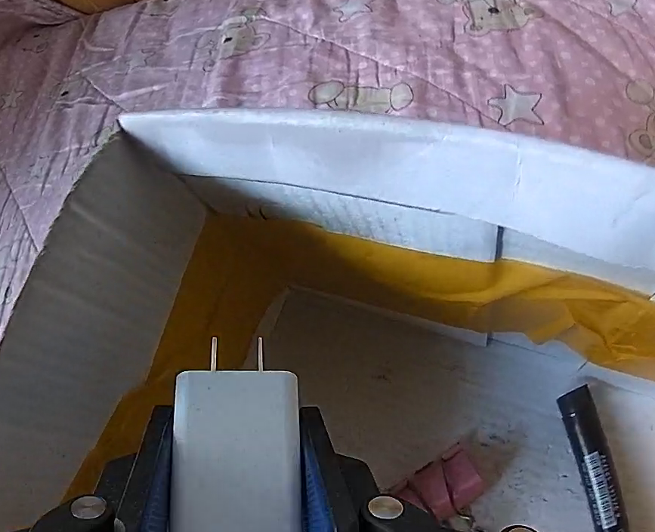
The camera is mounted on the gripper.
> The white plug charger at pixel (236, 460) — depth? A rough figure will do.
96 mm.
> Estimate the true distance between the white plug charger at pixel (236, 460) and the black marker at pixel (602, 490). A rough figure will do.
129 mm.
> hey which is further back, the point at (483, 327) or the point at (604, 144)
The point at (604, 144).
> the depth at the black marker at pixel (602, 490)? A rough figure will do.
129 mm.
